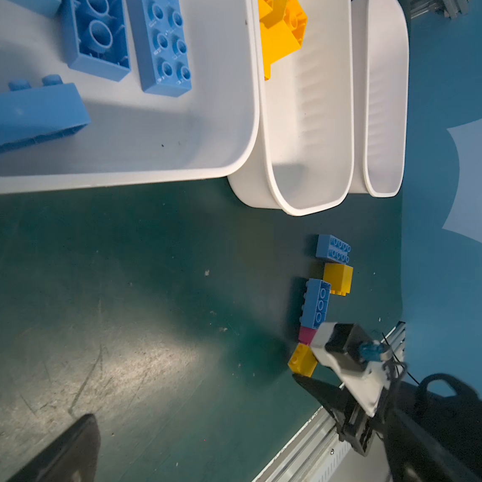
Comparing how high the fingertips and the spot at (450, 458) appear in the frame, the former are higher.
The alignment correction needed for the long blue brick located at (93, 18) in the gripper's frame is 9 cm left and 13 cm up.
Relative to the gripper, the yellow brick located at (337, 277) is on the right.
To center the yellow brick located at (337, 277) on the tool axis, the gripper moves 15 cm right and 13 cm down.
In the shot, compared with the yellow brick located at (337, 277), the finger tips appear lower.
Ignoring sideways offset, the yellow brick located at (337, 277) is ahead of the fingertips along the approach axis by 30 cm.
